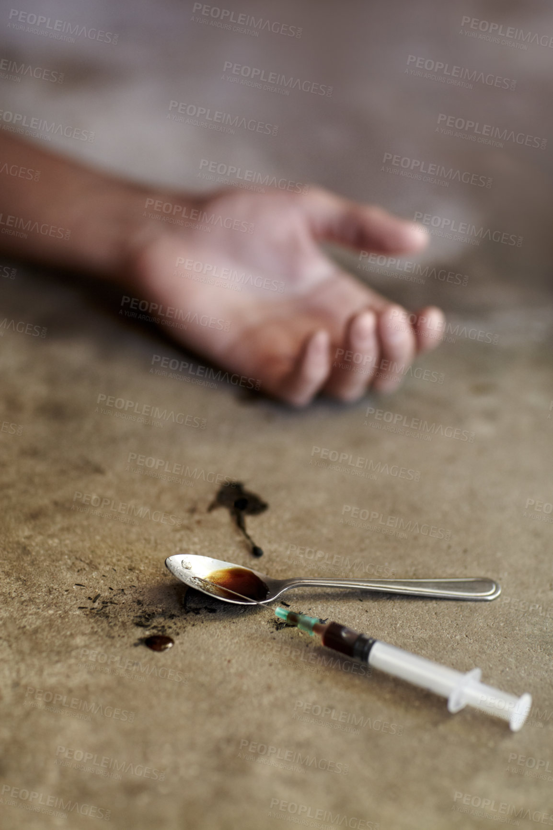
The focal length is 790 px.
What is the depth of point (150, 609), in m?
0.327
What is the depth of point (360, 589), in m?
0.339
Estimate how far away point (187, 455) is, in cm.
42.4
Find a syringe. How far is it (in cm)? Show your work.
Pixel: (417, 670)
Endpoints: (275, 610), (526, 715)
Span in pixels = √((526 − 275)² + (715 − 610)²) = 272 px
Actual span ≈ 10.3 cm
Distance = focal length × actual span / span in pixels = 790 × 10.3 / 272 = 29.9 cm
